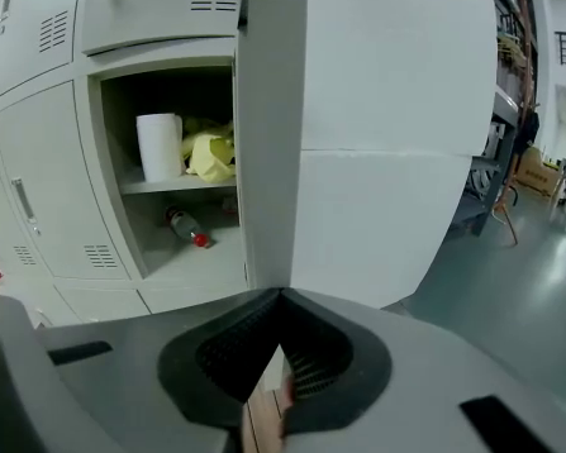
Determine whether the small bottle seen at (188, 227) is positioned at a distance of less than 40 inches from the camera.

yes

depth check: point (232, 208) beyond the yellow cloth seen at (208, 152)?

yes

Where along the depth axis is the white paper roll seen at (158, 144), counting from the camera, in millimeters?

303 millimeters

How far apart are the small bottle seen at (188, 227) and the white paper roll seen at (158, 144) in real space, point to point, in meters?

0.27 meters

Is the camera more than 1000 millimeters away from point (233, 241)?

no

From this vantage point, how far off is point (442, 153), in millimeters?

301 millimeters

